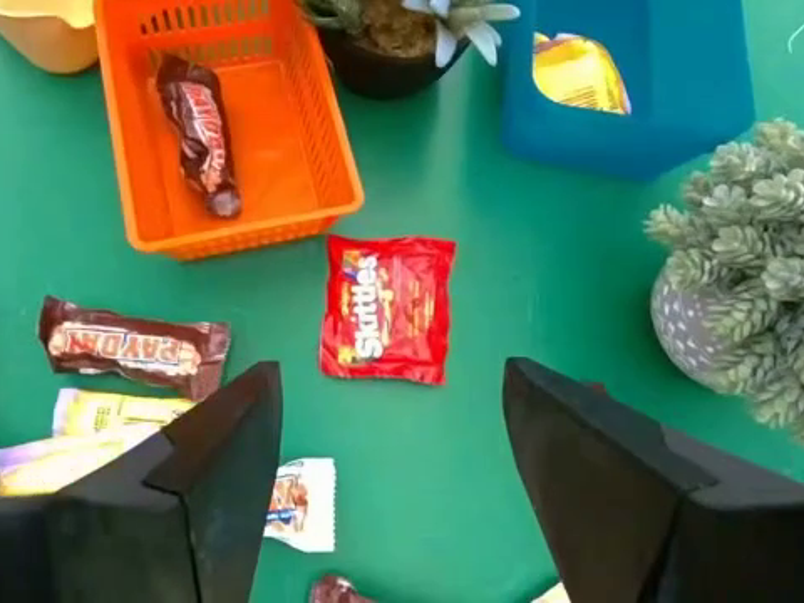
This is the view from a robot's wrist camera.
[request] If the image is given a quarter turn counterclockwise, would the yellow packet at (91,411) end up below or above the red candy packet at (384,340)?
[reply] Below.
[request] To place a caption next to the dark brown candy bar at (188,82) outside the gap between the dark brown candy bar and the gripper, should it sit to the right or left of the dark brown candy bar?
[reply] Left.
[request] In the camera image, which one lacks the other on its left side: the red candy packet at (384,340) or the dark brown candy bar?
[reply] The dark brown candy bar.
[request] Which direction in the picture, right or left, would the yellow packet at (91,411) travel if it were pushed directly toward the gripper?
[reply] Right.
